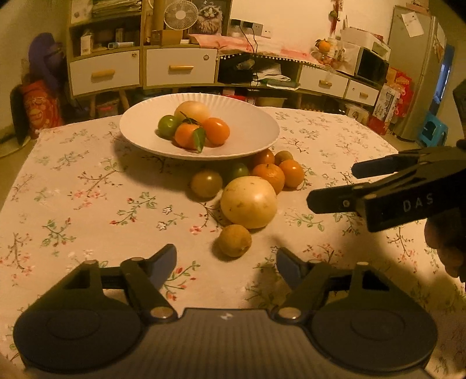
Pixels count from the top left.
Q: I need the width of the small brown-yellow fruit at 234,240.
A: 1.0 inches
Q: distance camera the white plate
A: 11.0 inches
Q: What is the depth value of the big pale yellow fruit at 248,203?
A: 7.0 inches
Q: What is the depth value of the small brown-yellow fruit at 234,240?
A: 6.3 inches
